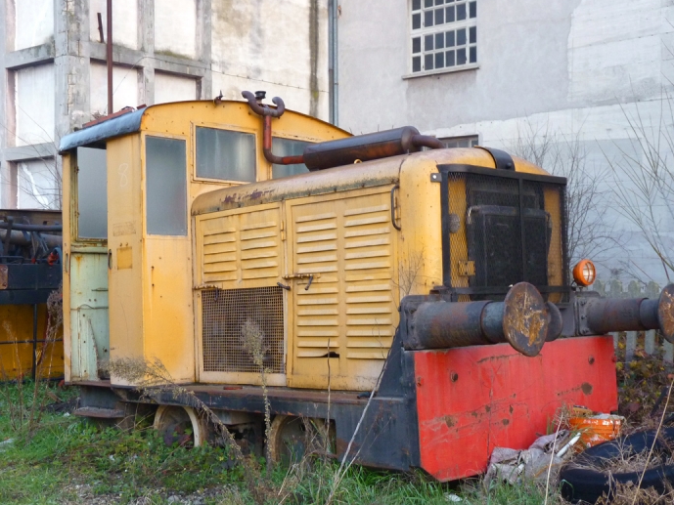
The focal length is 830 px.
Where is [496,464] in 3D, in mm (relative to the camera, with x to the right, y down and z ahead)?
(890, 1185, 4584)

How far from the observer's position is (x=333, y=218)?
208 inches

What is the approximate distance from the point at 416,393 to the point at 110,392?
134 inches

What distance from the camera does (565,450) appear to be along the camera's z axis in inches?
183

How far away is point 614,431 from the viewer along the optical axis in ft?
15.9

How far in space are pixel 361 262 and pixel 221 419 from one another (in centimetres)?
161

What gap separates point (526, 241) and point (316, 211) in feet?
4.46

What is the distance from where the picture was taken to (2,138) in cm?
1722

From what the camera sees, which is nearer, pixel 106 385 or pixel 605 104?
pixel 106 385

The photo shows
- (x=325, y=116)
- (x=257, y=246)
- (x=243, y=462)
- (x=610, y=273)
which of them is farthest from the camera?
(x=325, y=116)

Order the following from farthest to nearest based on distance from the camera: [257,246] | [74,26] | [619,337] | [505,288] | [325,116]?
[325,116], [74,26], [619,337], [257,246], [505,288]

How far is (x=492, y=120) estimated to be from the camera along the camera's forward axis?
529 inches

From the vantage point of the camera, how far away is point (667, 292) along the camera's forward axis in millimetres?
4982

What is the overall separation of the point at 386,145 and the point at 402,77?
31.3 feet

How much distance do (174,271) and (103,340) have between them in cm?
139

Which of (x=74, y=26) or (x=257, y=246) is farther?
(x=74, y=26)

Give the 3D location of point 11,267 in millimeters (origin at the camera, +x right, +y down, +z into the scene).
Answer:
(-3351, 151, 8563)

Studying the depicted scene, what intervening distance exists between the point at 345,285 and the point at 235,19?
13586 mm

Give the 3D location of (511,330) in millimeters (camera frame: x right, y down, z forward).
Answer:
(851, 383, 4017)

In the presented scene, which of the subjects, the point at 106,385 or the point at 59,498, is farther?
the point at 106,385

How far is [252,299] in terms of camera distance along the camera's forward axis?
19.2 ft

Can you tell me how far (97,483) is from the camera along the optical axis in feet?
17.7

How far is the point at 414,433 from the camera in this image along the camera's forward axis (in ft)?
14.2
